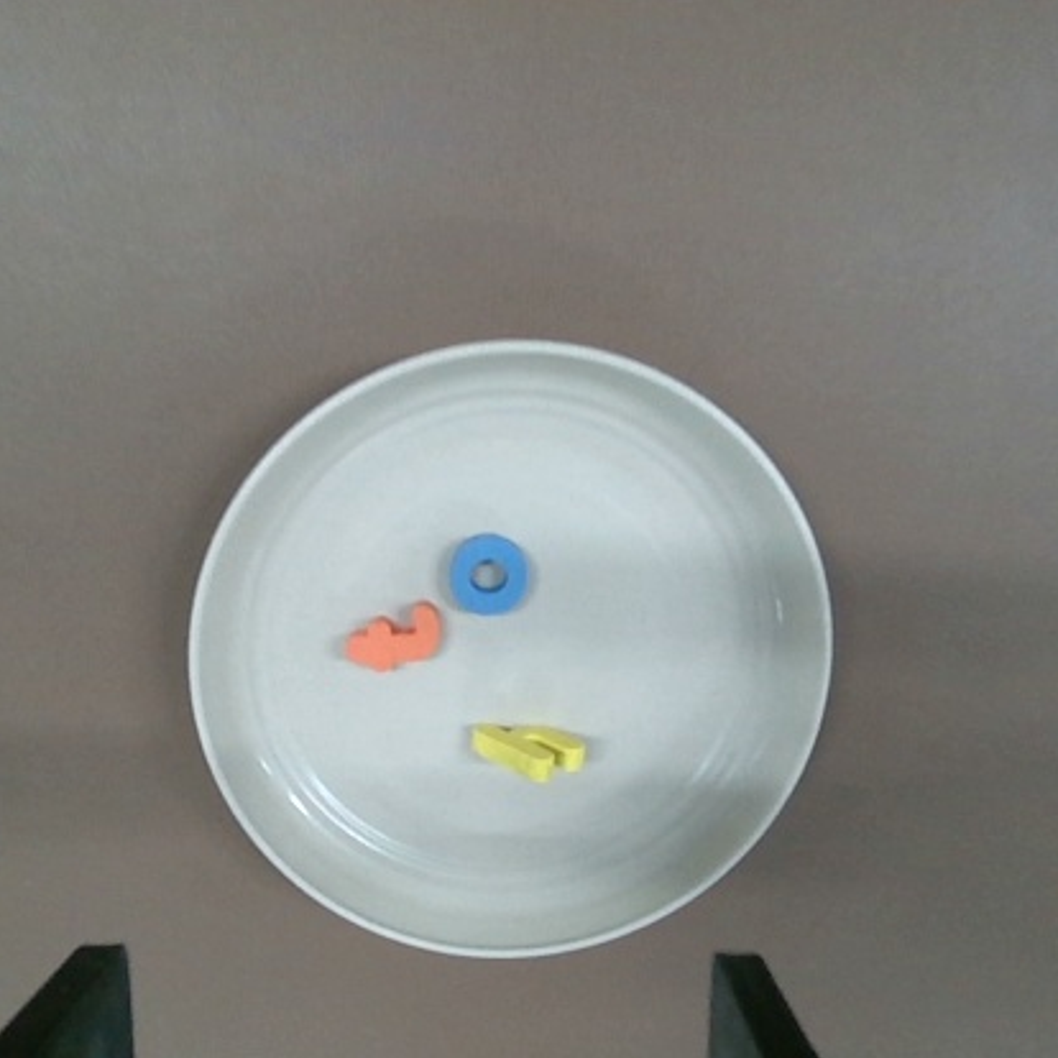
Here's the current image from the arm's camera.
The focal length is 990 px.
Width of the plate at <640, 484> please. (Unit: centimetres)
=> roughly 19.8 cm
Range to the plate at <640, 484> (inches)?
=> roughly 12.2 in
